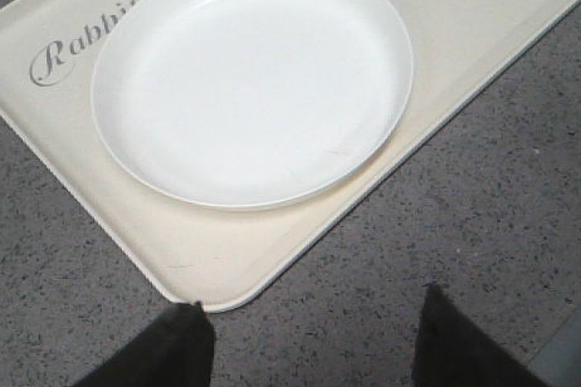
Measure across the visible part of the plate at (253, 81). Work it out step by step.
Real span ≈ 18.3 cm
Edges: (92, 82), (411, 82)
Span in the image = 411 − 92 = 319 px
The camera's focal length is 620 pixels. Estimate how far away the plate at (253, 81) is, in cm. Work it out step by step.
Depth = focal length × real span / span in the image = 620 × 18.3 / 319 = 35.6 cm
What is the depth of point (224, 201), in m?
0.328
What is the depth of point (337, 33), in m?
0.380
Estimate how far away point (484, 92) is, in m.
0.355
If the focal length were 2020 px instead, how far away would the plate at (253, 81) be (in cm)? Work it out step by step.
Depth = focal length × real span / span in the image = 2020 × 18.3 / 319 = 115.9 cm
